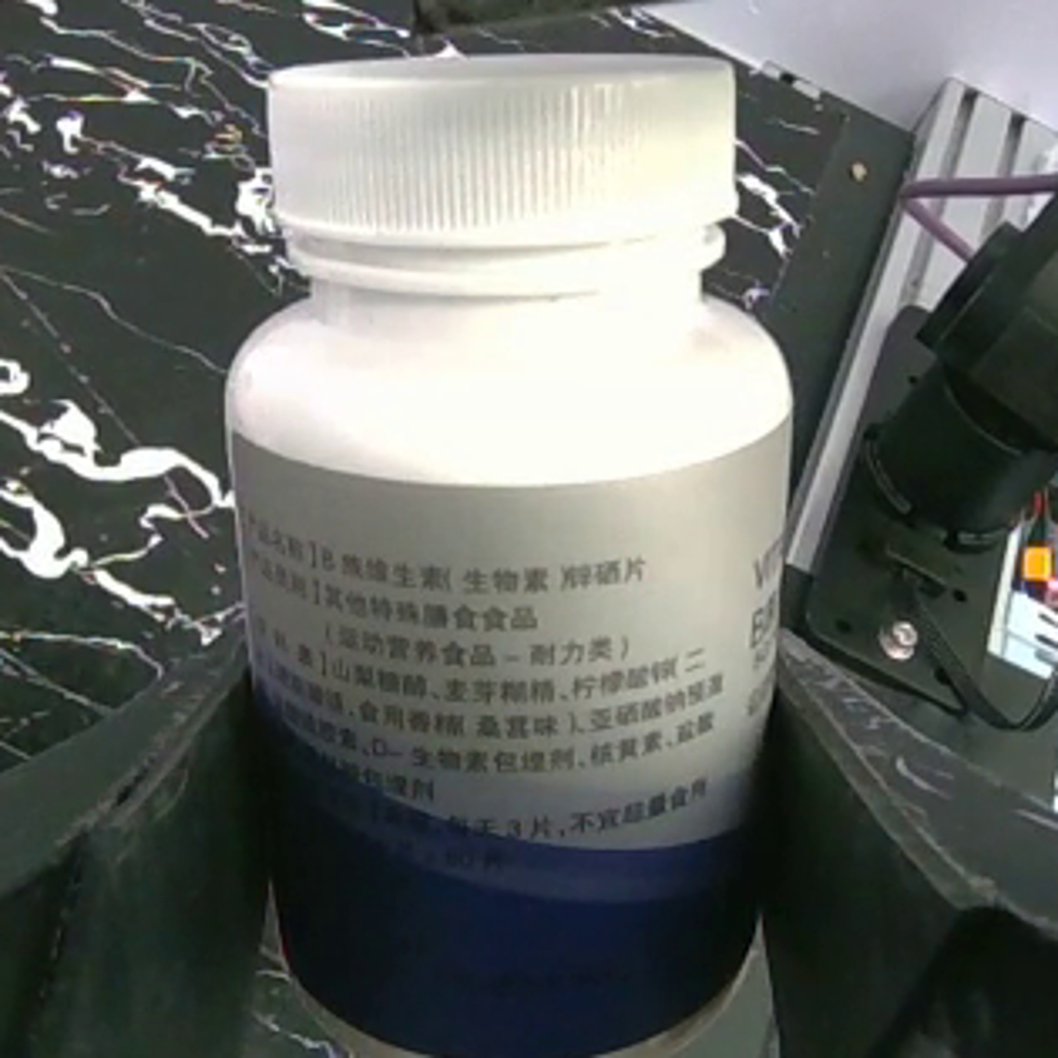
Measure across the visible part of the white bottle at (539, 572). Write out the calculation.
Actual size ≈ 4.6 cm
Edges: (243, 572), (780, 572)
Apparent size = 780 − 243 = 537 px
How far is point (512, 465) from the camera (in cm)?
9.7
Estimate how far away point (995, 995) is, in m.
0.070
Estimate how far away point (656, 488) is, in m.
0.099
